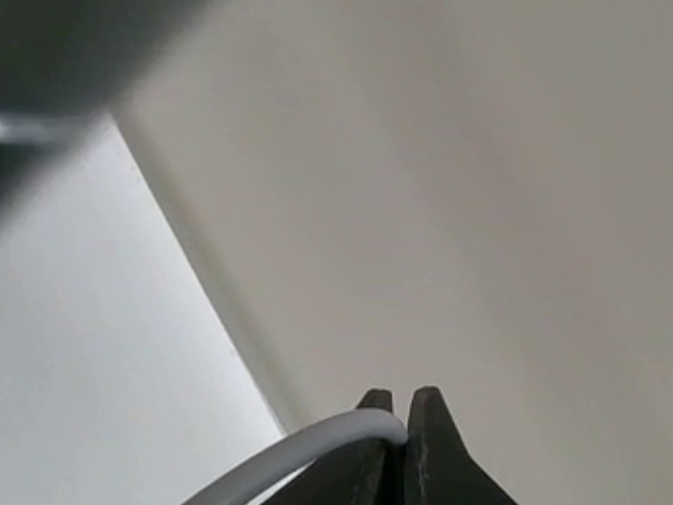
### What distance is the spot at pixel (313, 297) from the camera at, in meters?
0.615

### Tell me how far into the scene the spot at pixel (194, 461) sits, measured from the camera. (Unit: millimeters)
573

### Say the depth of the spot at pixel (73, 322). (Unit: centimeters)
54.8

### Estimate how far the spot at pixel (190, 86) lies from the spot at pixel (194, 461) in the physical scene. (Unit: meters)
0.282

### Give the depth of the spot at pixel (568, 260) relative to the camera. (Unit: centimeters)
50.0

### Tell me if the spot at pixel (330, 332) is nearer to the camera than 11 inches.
nope

